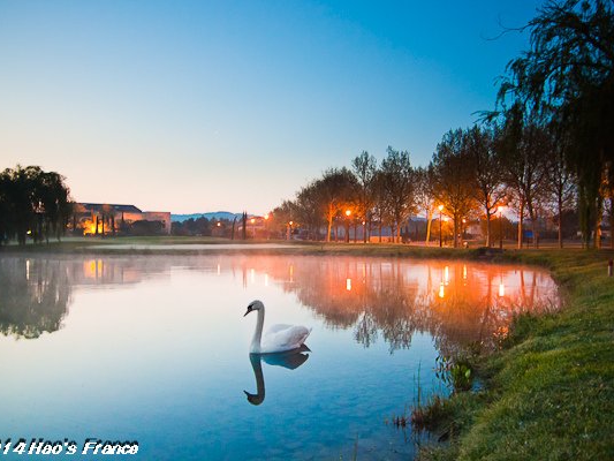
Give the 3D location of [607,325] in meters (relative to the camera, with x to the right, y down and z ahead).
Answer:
(6.22, 1.97, 10.49)

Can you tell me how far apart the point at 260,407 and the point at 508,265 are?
34.4 meters

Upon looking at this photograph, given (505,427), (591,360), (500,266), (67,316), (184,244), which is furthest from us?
(184,244)

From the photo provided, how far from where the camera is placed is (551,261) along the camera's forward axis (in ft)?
118

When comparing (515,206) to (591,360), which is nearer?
(591,360)

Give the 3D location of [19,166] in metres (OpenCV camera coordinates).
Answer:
(-32.19, -7.15, 57.94)

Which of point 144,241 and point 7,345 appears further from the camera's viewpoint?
point 144,241

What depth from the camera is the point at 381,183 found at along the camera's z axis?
70501 mm

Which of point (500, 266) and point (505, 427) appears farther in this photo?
point (500, 266)

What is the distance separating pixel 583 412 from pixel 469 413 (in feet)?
6.83

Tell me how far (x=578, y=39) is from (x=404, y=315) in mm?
10241

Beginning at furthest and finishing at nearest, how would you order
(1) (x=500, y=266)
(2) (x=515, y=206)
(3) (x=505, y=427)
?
1. (2) (x=515, y=206)
2. (1) (x=500, y=266)
3. (3) (x=505, y=427)

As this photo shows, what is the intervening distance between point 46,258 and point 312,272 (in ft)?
89.4

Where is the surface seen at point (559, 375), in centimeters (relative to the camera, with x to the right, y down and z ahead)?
(368, 211, 740)

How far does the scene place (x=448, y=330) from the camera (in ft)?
48.5

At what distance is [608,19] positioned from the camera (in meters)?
9.94

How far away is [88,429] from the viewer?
26.2ft

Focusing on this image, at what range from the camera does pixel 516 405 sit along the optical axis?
260 inches

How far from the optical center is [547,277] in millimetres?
29408

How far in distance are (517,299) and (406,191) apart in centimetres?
4932

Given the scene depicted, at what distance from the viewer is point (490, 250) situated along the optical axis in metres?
45.7

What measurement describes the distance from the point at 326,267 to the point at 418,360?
2709cm

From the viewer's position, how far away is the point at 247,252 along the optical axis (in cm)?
5864
